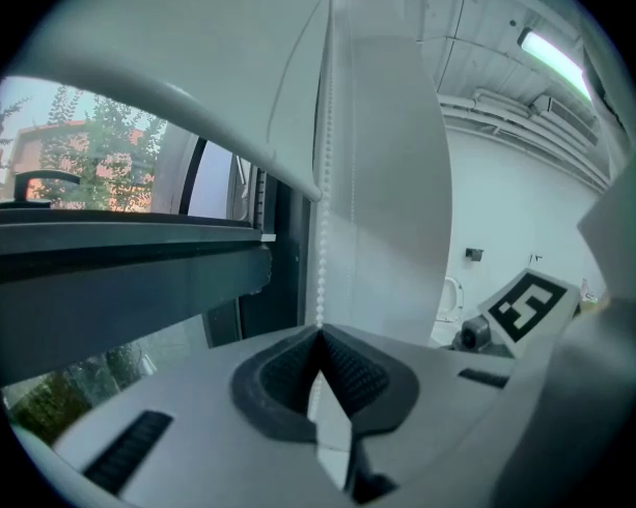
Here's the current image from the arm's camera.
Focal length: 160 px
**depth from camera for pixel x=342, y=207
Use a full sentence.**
From where the picture was taken, pixel x=342, y=207 is about 24.5cm away.

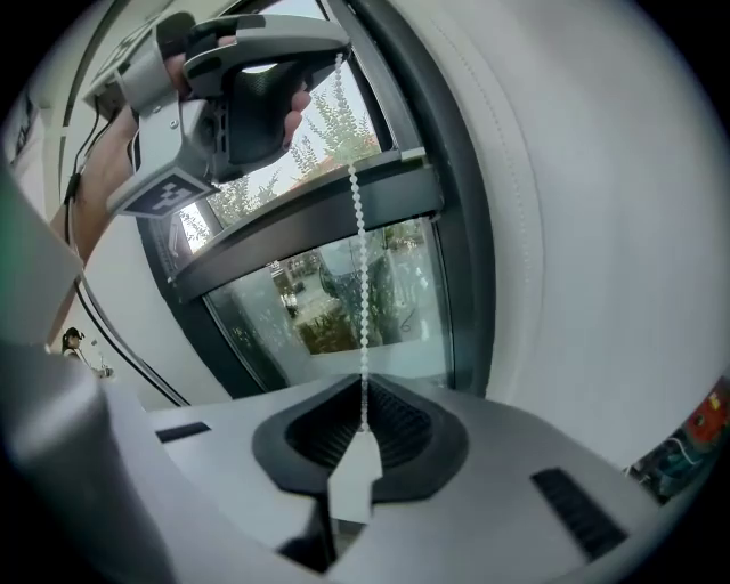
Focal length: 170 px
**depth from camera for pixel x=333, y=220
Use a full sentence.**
From where the picture was taken, pixel x=333, y=220 is about 25.1cm away.

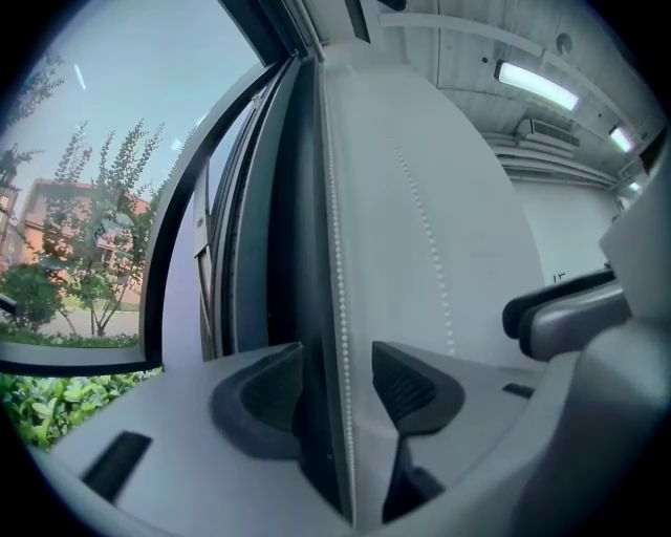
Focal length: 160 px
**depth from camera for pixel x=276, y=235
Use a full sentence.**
From where the picture was taken, pixel x=276, y=235 is about 13.8cm away.

